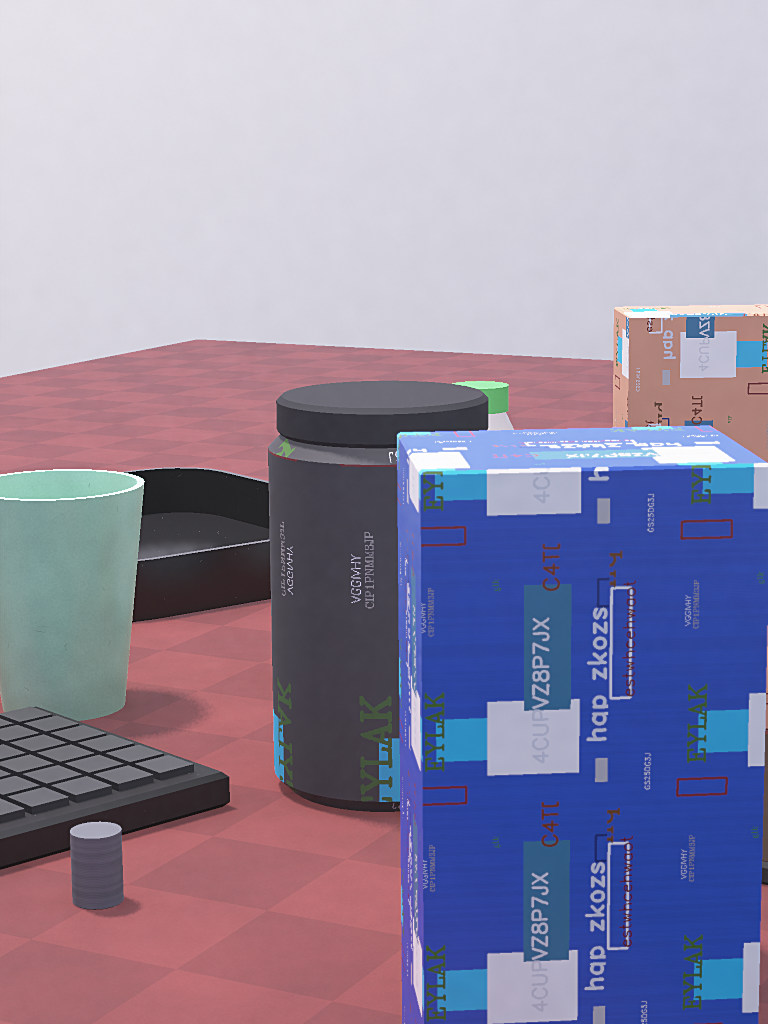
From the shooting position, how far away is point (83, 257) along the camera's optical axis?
12.330 ft

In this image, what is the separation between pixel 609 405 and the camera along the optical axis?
1887 mm

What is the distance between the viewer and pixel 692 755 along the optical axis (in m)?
0.561

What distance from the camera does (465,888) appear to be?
1.846ft

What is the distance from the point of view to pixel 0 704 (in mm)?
986

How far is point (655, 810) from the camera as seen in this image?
1.848 ft

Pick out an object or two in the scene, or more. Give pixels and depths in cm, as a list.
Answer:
- cup [67,589]: 94.0 cm

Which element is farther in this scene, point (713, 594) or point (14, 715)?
point (14, 715)

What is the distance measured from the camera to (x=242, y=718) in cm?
96.0

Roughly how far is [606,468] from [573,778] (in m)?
0.080

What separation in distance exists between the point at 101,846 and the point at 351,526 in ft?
0.504

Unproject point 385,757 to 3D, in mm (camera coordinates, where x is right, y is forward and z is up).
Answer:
(1, 824, -92)

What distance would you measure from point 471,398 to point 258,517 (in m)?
0.551

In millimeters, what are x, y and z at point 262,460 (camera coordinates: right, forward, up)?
(-89, 1626, 38)

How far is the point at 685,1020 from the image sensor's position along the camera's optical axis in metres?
0.575

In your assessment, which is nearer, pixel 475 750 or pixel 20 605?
pixel 475 750

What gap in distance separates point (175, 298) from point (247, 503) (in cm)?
250.8

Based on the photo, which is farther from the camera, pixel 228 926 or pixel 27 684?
pixel 27 684
